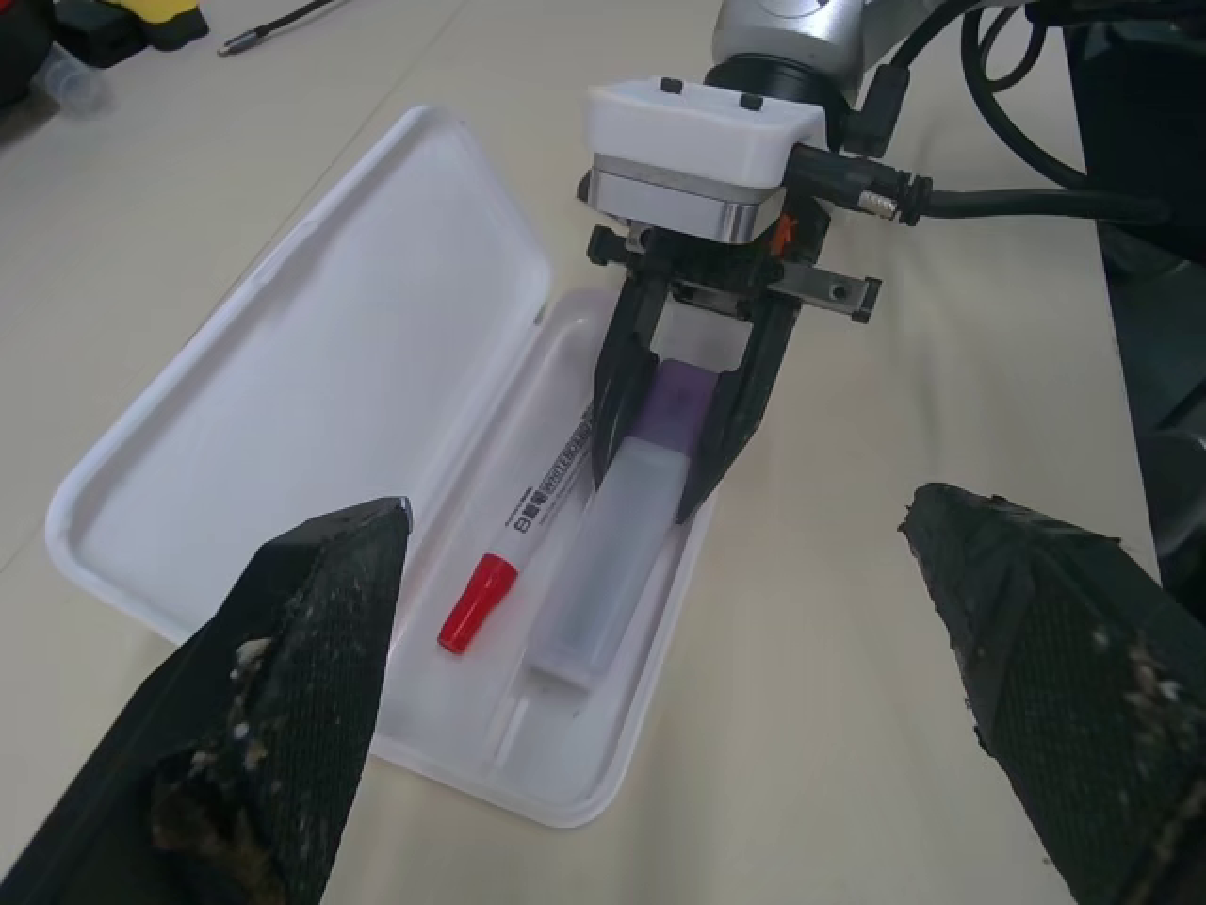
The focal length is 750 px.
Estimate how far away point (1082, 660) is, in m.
0.068
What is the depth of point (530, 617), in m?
0.238
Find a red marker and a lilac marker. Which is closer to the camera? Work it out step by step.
Red marker: at (534, 513), depth ≈ 25.3 cm
Lilac marker: at (592, 602), depth ≈ 22.6 cm
Comparison: 22.6 < 25.3
Closer to the camera: lilac marker
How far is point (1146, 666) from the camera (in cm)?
6.1
